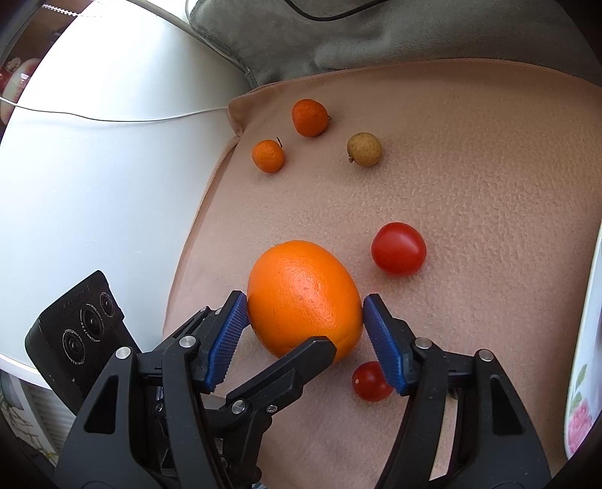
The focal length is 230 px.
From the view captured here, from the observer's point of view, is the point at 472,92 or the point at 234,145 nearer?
the point at 472,92

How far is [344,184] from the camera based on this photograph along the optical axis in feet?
0.610

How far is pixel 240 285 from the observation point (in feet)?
0.742

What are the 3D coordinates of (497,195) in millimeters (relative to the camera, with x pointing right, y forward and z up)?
(120, 104, 26)

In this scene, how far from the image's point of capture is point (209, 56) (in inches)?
10.10

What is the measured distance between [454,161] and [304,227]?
0.132 meters

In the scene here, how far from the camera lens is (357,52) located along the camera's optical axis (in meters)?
0.178

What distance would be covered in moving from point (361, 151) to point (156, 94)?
292 mm

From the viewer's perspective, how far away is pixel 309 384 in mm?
146

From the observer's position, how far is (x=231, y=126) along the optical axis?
1.084 ft

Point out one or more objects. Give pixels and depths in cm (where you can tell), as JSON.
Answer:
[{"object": "flowered plate", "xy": [587, 376]}, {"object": "cherry tomato", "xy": [371, 381], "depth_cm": 10.3}, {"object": "white table", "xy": [94, 169]}, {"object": "large orange", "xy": [301, 285], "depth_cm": 10.7}, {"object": "big tomato", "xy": [398, 248], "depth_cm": 11.9}]

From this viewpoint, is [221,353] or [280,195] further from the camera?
[280,195]

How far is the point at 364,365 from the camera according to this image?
115mm

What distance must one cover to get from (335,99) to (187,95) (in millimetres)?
216

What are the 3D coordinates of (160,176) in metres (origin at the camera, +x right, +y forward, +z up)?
(-0.202, 0.278, 0.086)

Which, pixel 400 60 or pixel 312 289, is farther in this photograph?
pixel 400 60

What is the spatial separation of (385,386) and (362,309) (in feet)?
0.154

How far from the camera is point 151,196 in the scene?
27.6cm
